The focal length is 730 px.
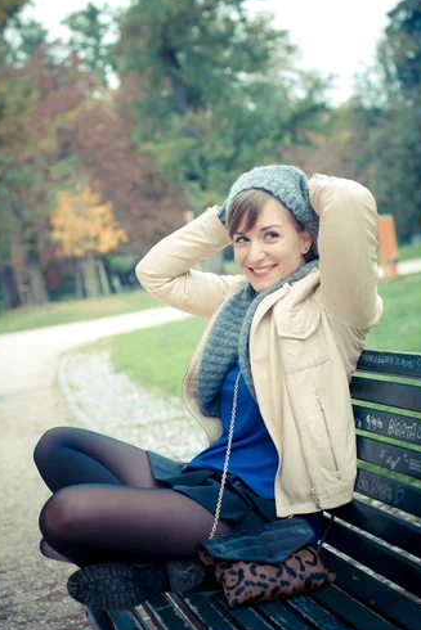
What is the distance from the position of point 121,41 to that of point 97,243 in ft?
33.2

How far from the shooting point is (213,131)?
77.1 ft

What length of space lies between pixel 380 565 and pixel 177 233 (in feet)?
5.13

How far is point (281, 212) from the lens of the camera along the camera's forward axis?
8.30ft

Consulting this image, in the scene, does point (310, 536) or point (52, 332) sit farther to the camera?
point (52, 332)

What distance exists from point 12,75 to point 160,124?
1296 centimetres

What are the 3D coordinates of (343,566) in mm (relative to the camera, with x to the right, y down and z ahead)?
(418, 794, 2327)

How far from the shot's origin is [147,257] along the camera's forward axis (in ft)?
10.3

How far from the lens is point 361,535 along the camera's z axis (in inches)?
94.5

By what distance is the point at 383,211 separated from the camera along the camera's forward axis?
41.0 metres

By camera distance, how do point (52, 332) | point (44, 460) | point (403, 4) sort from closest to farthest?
point (44, 460), point (52, 332), point (403, 4)

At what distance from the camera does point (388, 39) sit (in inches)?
1700

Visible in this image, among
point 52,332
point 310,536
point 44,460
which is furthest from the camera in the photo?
point 52,332

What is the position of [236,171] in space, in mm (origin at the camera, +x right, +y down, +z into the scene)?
(822, -4580, 23012)

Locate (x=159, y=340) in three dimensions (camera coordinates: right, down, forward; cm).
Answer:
(-92, 44, 1291)

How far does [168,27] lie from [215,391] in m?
21.0

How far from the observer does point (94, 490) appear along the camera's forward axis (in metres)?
2.24

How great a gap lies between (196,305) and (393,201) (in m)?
38.6

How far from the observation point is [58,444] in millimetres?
2730

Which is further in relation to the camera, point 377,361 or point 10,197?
point 10,197

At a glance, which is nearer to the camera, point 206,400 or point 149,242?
point 206,400

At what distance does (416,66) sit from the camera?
41.8 meters

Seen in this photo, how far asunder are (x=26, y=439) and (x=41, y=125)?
26.4m
